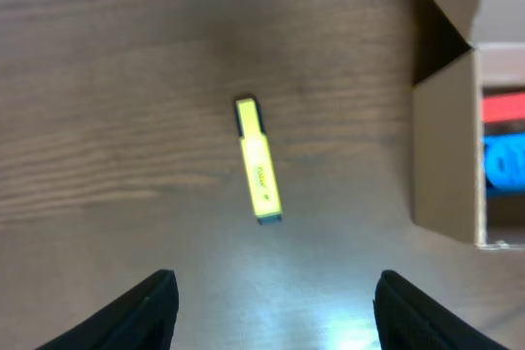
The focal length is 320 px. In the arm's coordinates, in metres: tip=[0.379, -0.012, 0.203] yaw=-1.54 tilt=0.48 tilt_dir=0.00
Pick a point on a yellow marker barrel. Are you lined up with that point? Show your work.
Yellow marker barrel: at (255, 146)
Where the gripper would land: (268, 216)
Gap right in the picture ≈ -0.013 m
Gap up in the picture ≈ 0.065 m
Picture right, in the arm's axes = (cos(yaw), sin(yaw)) = (cos(-1.54), sin(-1.54)) = (0.031, -1.000)
Picture up, in the arm's axes = (-sin(yaw), cos(yaw)) = (1.000, 0.031)
Move = gap right × picture right + gap up × picture up = -0.013 × (0.031, -1.000) + 0.065 × (1.000, 0.031) = (0.065, 0.015) m
Goal = tip + move = (0.379, -0.012) + (0.065, 0.015) = (0.444, 0.003) m
Length of the move = √(0.065² + 0.015²) = 0.067 m
Lined up (within 0.02 m)? 0.067 ≥ 0.02, so no
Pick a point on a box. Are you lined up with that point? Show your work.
Box: at (497, 44)
Where the gripper would land: (268, 216)
Gap right in the picture ≈ 0.152 m
Gap up in the picture ≈ 0.127 m
Picture right, in the arm's axes = (cos(yaw), sin(yaw)) = (cos(-1.54), sin(-1.54)) = (0.031, -1.000)
Picture up, in the arm's axes = (-sin(yaw), cos(yaw)) = (1.000, 0.031)
Move = gap right × picture right + gap up × picture up = 0.152 × (0.031, -1.000) + 0.127 × (1.000, 0.031) = (0.132, -0.148) m
Goal = tip + move = (0.379, -0.012) + (0.132, -0.148) = (0.511, -0.160) m
Length of the move = √(0.132² + (-0.148)²) = 0.198 m
Lined up (within 0.02 m)? 0.198 ≥ 0.02, so no
